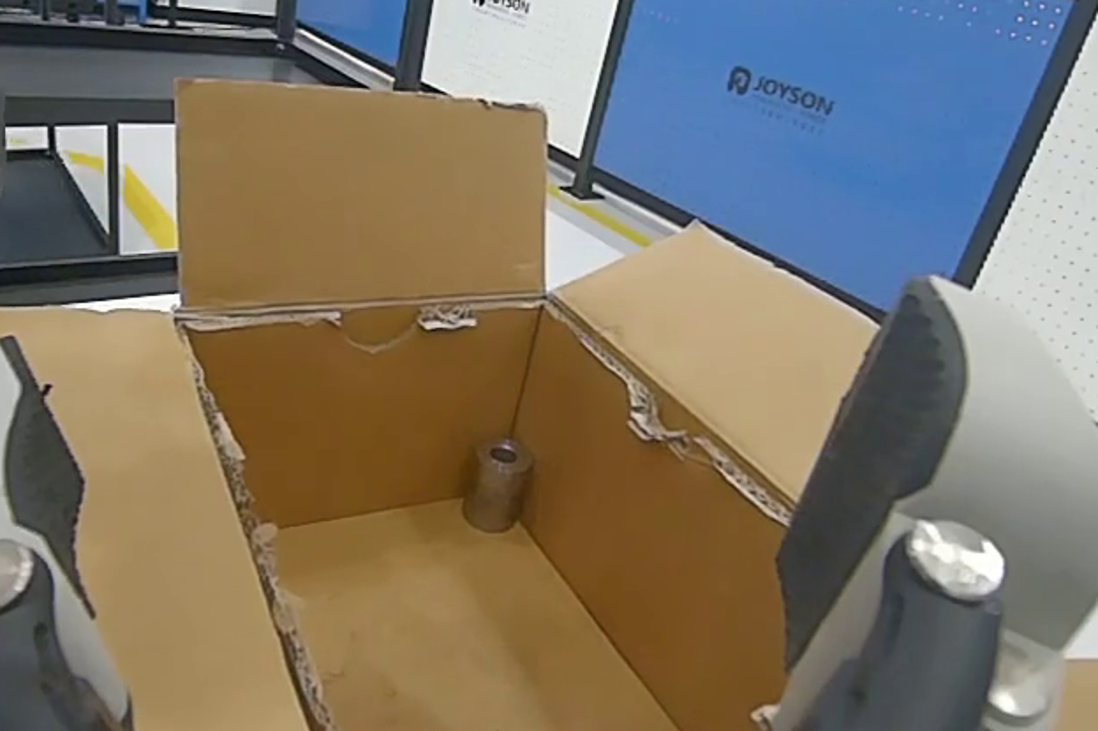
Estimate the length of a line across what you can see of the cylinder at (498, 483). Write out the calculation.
Actual size ≈ 6.1 cm
Endpoints: (488, 532), (509, 439)
Size in the image = √((509 - 488)² + (532 - 439)²) = 95 px
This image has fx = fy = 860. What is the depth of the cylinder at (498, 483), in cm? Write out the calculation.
Depth = focal length · actual size / size in the image = 860 · 6.1 / 95 = 55.2 cm
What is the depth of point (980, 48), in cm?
220.7
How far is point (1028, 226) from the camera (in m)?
2.170
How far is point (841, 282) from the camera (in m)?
2.604
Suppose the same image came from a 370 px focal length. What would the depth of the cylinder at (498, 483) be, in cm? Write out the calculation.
Depth = focal length · actual size / size in the image = 370 · 6.1 / 95 = 23.8 cm
